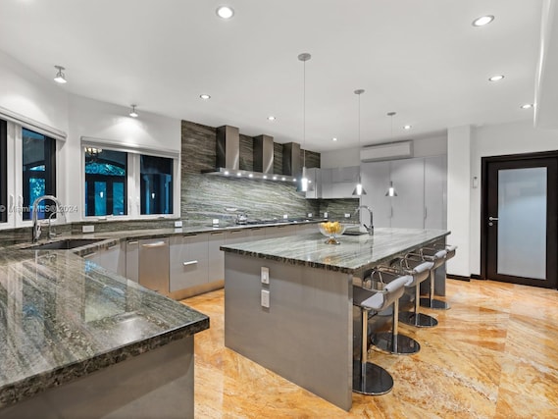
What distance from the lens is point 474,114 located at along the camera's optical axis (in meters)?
4.44

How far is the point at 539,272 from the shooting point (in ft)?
15.6

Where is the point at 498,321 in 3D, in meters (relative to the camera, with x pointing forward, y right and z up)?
(3.28, 2.31, -1.18)

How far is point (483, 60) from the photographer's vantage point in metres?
2.81

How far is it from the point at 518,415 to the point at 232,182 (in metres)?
4.51

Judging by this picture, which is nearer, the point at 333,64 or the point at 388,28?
the point at 388,28

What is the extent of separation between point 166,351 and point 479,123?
563 cm

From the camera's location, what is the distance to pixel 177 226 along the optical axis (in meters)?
4.32

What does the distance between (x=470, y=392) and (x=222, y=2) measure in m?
3.04

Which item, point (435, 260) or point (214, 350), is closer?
point (214, 350)

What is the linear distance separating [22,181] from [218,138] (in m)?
2.82

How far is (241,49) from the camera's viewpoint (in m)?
2.54

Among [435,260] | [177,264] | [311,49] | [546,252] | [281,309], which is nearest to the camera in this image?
[281,309]

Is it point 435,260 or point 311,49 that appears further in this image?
point 435,260

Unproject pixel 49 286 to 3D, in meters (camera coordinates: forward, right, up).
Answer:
(1.19, -0.94, -0.31)

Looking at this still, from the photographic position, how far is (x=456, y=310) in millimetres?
3585

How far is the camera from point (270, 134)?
5.69m

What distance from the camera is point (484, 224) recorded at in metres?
5.14

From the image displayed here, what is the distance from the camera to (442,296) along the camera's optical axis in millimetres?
4079

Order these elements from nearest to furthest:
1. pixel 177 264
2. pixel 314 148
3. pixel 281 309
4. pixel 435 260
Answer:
pixel 281 309 < pixel 435 260 < pixel 177 264 < pixel 314 148

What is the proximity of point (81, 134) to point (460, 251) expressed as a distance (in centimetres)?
577

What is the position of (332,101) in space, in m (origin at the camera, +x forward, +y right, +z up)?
(3.83, 0.67, 1.36)

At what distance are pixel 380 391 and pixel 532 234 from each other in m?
4.31
